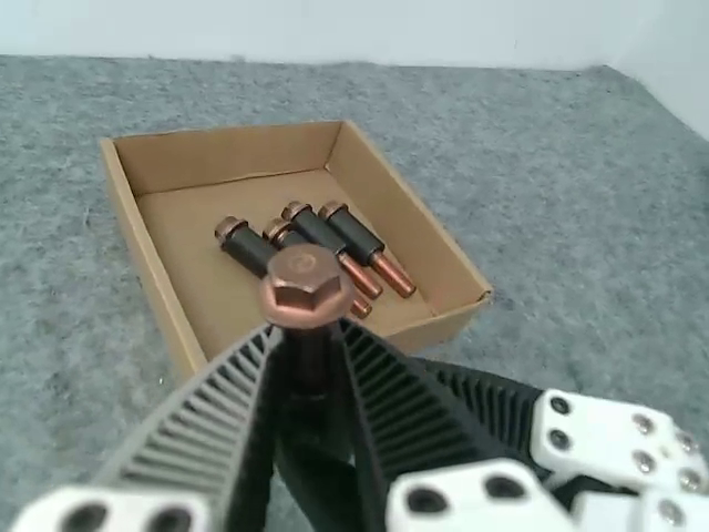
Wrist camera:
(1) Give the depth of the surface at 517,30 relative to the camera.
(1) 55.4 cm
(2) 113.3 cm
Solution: 1
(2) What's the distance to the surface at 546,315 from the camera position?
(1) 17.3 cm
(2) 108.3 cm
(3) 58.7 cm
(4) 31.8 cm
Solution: 4
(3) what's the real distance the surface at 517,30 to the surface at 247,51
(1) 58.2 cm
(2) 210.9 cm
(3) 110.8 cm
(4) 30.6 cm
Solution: 4
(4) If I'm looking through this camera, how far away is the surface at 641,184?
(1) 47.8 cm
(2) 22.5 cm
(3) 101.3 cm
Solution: 1
